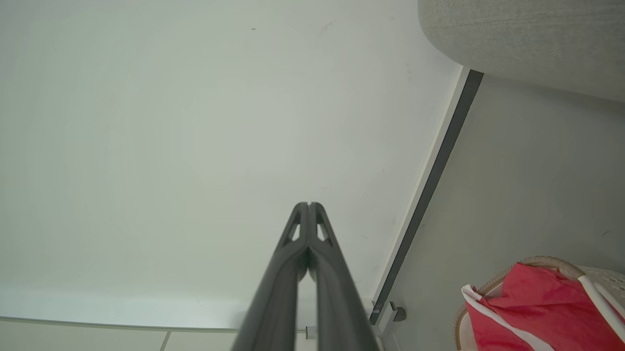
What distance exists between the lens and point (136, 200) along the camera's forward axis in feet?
2.454

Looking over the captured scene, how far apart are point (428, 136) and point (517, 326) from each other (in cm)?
51.5

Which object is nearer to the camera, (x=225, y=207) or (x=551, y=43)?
(x=551, y=43)

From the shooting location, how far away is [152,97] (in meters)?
0.592

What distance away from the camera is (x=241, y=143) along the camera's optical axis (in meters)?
0.674

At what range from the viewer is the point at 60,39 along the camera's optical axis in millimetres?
504

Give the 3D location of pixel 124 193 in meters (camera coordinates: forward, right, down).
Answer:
(0.731, -0.584, -0.002)

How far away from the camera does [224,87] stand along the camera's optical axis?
594mm

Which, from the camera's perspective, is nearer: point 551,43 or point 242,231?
point 551,43

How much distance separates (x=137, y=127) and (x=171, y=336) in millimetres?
670

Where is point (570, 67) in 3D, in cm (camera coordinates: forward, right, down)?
(17.8, 20.9, -10.2)

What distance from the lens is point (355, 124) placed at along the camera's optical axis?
66.5cm

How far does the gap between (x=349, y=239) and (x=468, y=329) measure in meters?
0.479

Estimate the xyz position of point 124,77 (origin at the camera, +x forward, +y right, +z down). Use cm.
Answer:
(56.3, -45.5, -28.4)

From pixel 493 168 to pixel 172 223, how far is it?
95.9 cm

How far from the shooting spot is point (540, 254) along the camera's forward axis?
0.449m

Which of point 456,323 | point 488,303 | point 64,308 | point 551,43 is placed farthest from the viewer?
point 64,308

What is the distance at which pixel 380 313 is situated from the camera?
111.1 centimetres

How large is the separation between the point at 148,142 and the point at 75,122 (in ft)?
0.611

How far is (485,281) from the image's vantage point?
579 millimetres

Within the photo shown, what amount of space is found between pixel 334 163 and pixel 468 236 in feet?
1.393

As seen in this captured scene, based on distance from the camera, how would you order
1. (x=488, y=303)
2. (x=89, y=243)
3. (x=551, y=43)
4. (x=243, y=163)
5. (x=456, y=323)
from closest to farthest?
1. (x=551, y=43)
2. (x=488, y=303)
3. (x=456, y=323)
4. (x=243, y=163)
5. (x=89, y=243)

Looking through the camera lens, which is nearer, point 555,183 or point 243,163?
point 555,183
